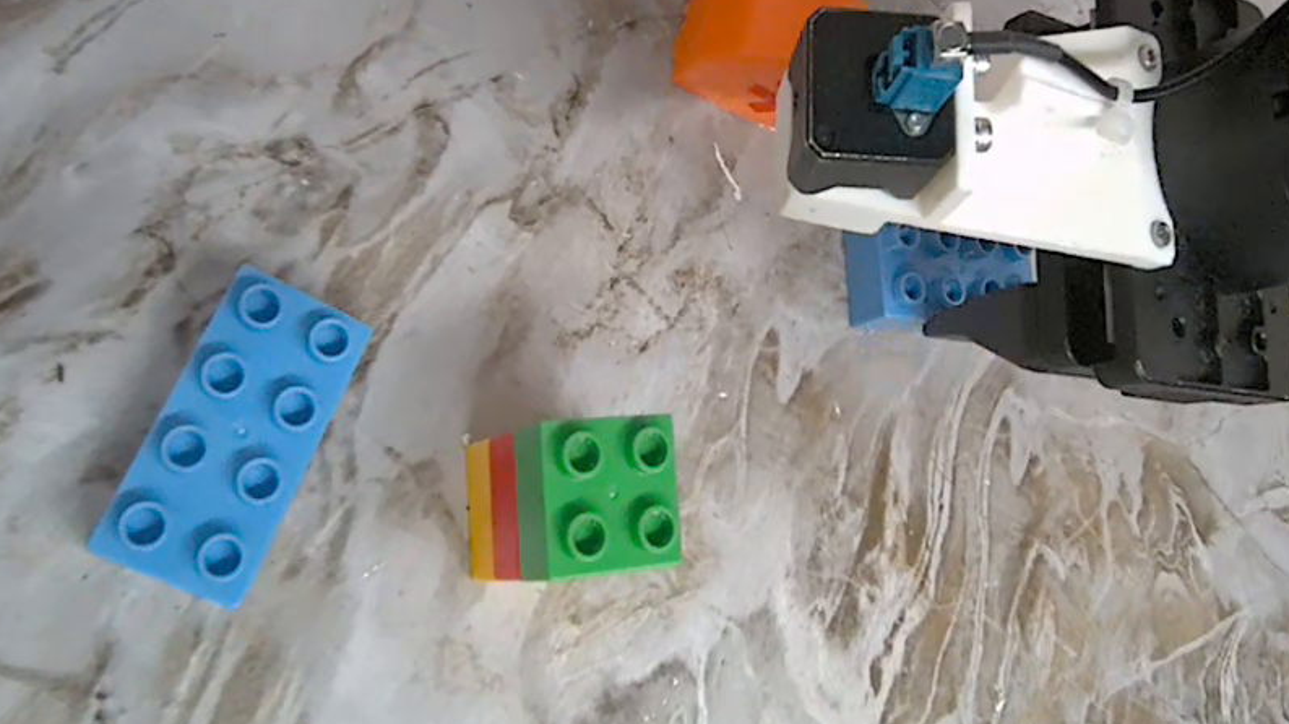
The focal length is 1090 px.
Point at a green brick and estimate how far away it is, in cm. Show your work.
Position in the image: (612, 460)
Endpoints: (523, 502), (677, 491)
Size in the image = √((677 - 523)² + (502 - 491)²) = 154 px
Actual size ≈ 3.3 cm
Distance from the camera = focal length × actual size / size in the image = 1090 × 3.3 / 154 = 23.4 cm
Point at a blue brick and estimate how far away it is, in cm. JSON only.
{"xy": [190, 526], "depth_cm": 23.0}
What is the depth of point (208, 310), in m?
0.257
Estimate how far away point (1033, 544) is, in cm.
37.0
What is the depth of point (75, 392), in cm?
24.1
